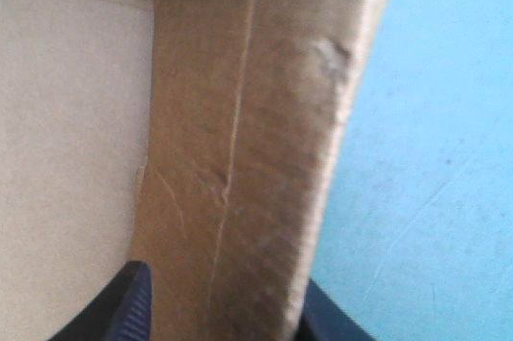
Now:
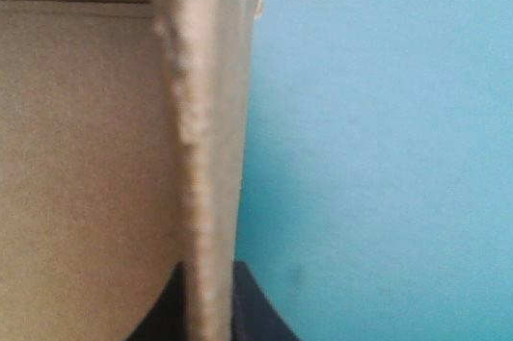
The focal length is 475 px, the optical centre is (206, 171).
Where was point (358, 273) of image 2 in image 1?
out of view
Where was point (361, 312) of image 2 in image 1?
out of view
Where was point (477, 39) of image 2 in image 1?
out of view
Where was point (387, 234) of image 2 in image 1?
out of view
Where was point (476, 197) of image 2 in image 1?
out of view
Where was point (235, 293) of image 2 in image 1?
on the gripper
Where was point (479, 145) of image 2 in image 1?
out of view
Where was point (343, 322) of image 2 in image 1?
out of view
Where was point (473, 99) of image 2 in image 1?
out of view
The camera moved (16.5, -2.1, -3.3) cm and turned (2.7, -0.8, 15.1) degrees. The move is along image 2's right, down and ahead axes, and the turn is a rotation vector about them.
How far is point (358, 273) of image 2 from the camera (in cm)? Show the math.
Match in image 1: out of view, so can't triangulate
Depth by eye ≈ 22.2 cm
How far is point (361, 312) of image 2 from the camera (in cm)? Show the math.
Match in image 1: out of view, so can't triangulate
Depth by eye ≈ 22.4 cm
